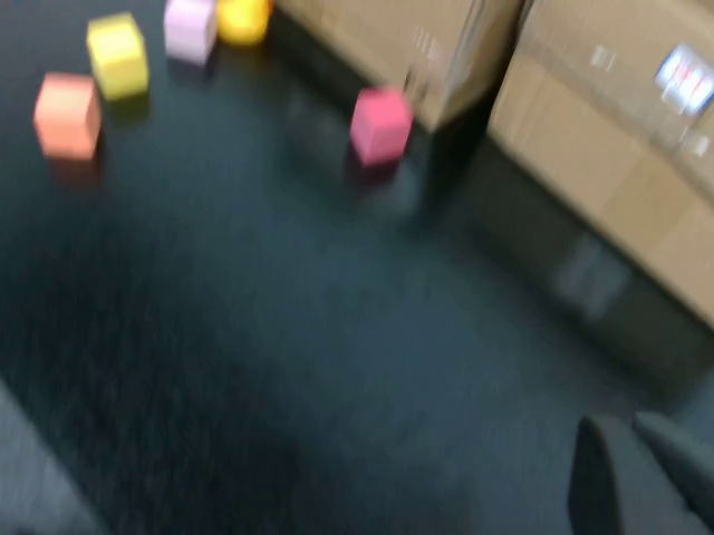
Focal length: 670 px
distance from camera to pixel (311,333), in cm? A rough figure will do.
48 cm
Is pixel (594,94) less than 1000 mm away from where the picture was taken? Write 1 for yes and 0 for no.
1
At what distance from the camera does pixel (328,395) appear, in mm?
455 mm
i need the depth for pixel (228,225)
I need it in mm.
515 mm
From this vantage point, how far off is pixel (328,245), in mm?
523 mm
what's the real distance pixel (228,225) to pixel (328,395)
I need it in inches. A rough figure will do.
6 in
